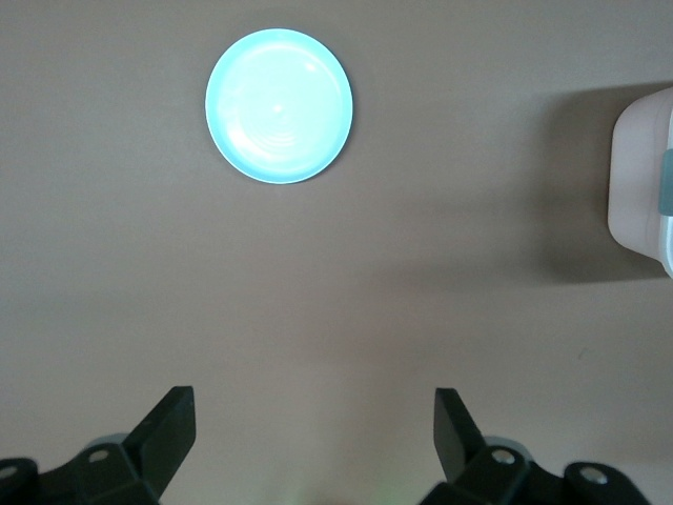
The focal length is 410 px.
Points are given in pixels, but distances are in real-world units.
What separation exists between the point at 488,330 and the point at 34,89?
0.695 meters

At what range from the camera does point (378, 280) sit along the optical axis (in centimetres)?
57.3

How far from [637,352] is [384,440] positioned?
39.5cm

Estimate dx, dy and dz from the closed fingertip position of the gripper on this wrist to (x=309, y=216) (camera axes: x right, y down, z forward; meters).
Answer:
(-0.031, -0.118, 0.391)

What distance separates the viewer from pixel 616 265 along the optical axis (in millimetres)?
564

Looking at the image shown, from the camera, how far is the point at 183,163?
0.542m

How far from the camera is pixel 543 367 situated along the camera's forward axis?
23.52 inches

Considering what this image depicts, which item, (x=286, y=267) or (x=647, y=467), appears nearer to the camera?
(x=286, y=267)

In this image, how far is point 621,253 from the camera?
56.0cm

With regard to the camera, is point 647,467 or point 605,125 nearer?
point 605,125

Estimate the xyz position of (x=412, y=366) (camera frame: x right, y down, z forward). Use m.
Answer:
(0.107, 0.161, 0.599)

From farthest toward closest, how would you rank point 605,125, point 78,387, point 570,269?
point 78,387 > point 570,269 > point 605,125

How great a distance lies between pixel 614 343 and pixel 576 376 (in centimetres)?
7.1

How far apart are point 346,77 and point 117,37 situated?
0.294 metres

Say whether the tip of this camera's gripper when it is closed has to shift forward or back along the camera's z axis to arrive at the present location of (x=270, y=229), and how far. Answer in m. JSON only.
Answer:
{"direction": "forward", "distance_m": 0.395}

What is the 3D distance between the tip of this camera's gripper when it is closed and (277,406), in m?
0.488

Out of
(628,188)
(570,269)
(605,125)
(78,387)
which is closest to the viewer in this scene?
(628,188)

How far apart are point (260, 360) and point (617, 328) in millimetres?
521

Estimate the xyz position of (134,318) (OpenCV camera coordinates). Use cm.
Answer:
(-29.9, 8.9, 58.9)

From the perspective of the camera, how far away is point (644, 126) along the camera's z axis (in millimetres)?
452

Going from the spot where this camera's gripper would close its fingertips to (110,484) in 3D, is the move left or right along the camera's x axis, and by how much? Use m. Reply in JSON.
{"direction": "left", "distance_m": 0.042}

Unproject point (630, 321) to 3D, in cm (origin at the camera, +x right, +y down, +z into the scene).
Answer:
(41.8, 9.3, 58.1)

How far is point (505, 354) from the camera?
23.36 inches

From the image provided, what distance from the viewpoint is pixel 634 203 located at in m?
0.475

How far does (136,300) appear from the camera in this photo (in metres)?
0.584

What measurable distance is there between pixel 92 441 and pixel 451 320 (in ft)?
1.923

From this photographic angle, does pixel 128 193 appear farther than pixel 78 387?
No
